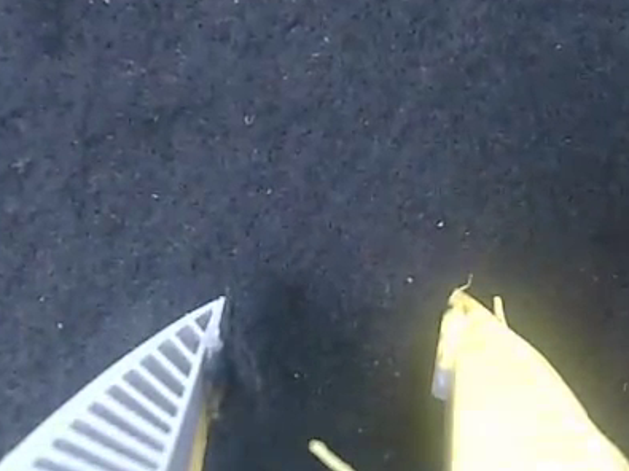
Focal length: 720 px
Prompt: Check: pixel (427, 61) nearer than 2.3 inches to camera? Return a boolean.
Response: False

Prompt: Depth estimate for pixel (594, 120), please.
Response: 5.6 inches.

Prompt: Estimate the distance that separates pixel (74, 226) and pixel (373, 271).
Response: 2.2 inches.

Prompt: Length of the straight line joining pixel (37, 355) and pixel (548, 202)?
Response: 3.9 inches.

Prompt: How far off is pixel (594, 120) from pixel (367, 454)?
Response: 3.1 inches.

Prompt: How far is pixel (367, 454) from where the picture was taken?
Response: 5.4 inches.

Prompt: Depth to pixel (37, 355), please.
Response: 5.1 inches.

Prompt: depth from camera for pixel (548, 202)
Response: 5.5 inches.

